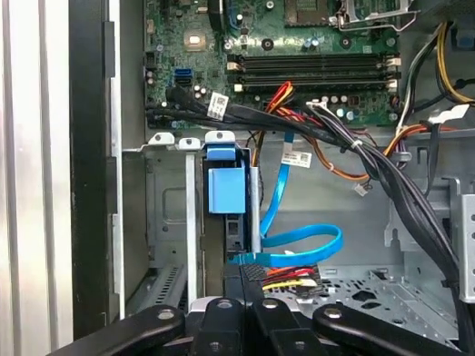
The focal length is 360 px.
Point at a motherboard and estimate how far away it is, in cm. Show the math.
Position in the image: (249, 2)
Edge pixels: (145, 23), (390, 23)
Span in the image = 390 − 145 = 245 px
True span ≈ 23.2 cm
Distance from the camera = focal length × true span ÷ span in the image = 360 × 23.2 ÷ 245 = 34.1 cm
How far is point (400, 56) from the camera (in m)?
0.353
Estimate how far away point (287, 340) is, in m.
0.093
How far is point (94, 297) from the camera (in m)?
0.194
